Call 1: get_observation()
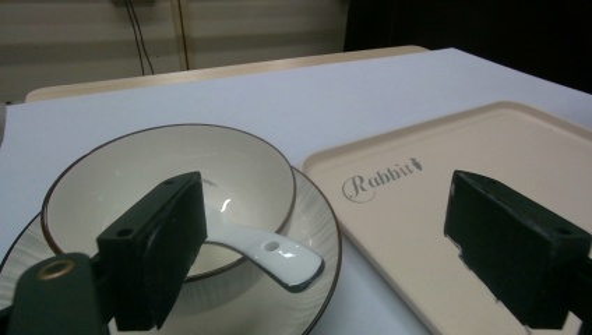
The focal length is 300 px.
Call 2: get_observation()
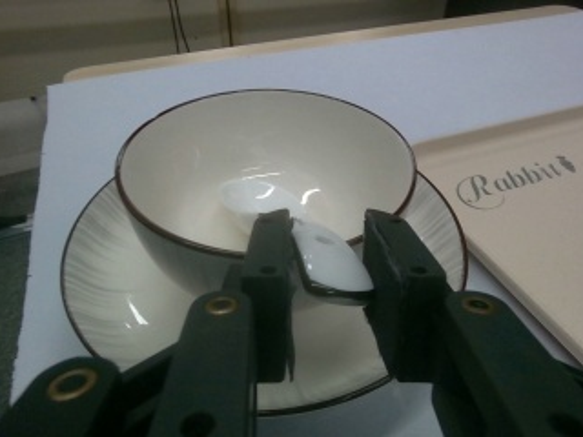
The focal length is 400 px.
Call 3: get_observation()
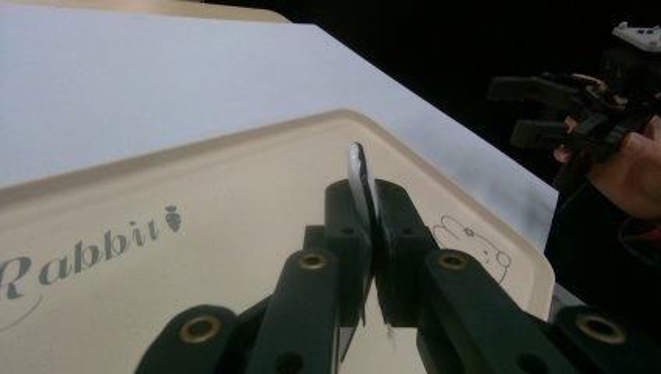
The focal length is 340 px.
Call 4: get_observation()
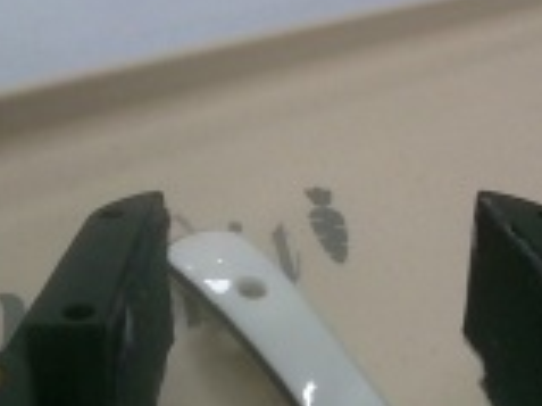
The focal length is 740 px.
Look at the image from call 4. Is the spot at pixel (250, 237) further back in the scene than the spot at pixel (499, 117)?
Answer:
nope
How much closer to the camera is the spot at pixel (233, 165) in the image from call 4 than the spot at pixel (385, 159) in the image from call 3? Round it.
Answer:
8 inches
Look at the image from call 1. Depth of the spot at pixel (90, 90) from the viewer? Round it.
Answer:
approx. 17 inches
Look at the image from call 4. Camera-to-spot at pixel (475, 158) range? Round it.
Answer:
approx. 7 inches
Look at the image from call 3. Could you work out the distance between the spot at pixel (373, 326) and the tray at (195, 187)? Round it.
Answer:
approx. 6 inches
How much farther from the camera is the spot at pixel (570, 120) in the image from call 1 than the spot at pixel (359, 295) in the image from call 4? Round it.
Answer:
11 inches
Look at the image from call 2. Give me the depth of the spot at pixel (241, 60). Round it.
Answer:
approx. 16 inches
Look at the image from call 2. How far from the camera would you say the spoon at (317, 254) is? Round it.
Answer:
approx. 4 inches
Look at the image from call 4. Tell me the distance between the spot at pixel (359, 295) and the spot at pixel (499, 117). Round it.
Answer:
approx. 3 inches
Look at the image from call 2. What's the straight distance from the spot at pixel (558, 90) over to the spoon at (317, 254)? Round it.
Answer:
approx. 16 inches
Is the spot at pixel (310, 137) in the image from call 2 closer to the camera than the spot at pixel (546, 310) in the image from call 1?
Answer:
nope
